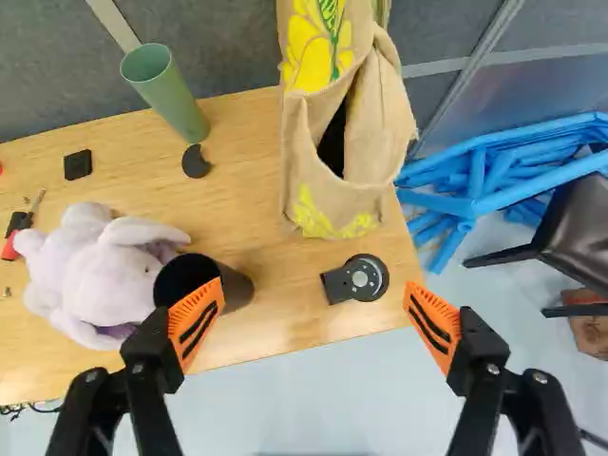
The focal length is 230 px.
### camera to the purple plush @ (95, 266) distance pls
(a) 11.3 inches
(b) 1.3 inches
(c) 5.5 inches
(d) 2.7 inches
(a)

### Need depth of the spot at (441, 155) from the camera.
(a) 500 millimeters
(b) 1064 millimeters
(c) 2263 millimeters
(b)

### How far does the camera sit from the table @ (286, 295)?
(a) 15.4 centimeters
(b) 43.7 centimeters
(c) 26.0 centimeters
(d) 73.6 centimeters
(b)

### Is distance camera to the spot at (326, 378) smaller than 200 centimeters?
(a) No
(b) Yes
(b)

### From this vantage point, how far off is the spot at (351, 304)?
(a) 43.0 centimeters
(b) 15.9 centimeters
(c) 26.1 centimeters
(a)

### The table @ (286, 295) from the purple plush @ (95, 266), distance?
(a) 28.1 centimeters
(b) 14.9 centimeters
(a)

